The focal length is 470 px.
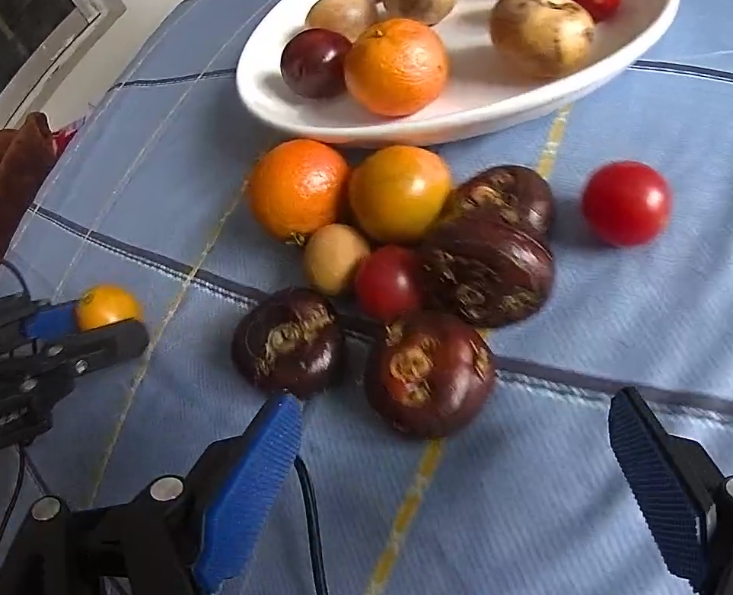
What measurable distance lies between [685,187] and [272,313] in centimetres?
16.6

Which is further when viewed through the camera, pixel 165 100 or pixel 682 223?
pixel 165 100

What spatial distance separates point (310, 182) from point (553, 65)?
11.3 cm

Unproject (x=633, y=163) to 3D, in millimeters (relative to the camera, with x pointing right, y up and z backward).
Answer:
(89, 45, -134)

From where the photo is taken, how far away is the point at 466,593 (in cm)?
12.2

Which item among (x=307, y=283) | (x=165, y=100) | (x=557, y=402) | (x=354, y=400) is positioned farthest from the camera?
(x=165, y=100)

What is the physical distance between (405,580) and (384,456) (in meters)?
0.043

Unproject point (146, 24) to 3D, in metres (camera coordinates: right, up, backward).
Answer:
(-0.729, 0.809, -1.163)

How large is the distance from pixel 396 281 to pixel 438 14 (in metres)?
0.172

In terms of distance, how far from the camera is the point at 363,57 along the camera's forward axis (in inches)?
7.26

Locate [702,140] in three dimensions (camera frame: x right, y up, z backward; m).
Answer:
(0.138, 0.066, -0.151)

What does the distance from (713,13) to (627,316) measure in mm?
205

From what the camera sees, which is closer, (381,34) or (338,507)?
(338,507)

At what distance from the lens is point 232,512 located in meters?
0.083

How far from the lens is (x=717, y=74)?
0.160m

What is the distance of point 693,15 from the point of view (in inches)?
7.15

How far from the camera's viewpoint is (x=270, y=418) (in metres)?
0.107

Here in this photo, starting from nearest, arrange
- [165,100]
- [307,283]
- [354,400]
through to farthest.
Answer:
1. [354,400]
2. [307,283]
3. [165,100]

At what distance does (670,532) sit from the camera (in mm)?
67

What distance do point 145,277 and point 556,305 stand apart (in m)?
0.226

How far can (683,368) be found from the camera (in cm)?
12.2

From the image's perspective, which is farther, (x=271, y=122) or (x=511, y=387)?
(x=271, y=122)

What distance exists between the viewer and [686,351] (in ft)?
0.406
